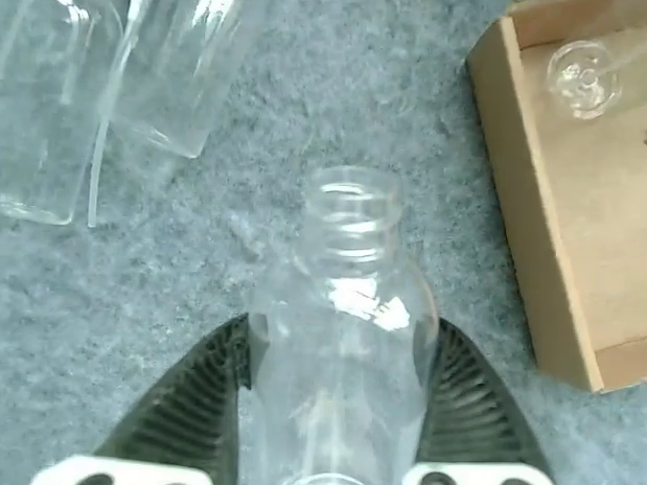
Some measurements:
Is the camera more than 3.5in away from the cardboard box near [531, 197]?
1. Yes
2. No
1. Yes
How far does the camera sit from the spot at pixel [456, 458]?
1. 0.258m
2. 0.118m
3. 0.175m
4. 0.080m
4. 0.080m
